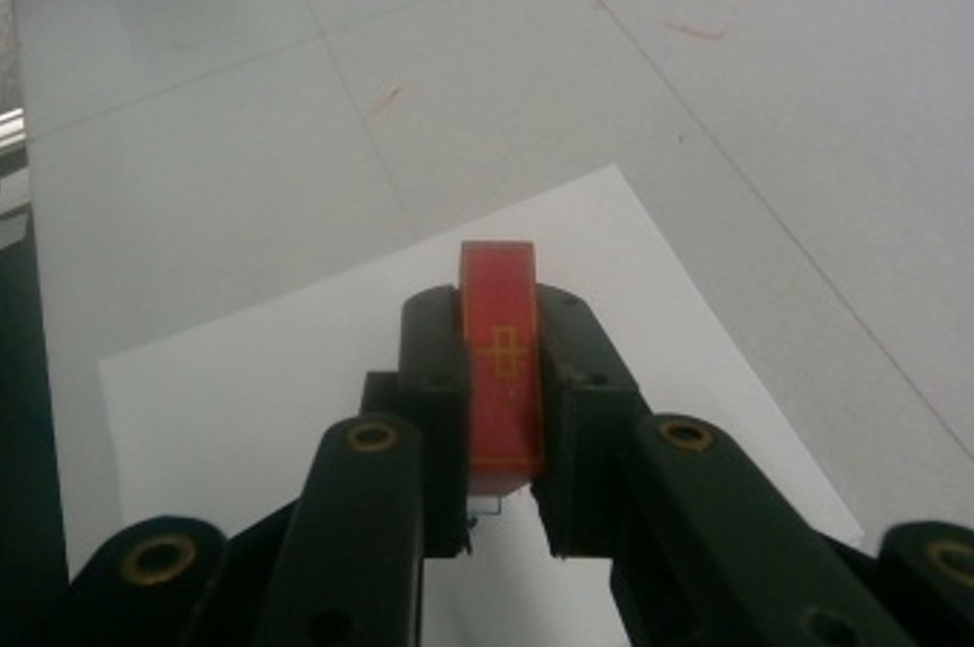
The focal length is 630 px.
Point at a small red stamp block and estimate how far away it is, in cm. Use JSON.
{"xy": [502, 353], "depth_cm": 9.0}
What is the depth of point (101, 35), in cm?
22.7
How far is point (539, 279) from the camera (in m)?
0.163
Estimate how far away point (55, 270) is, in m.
0.183
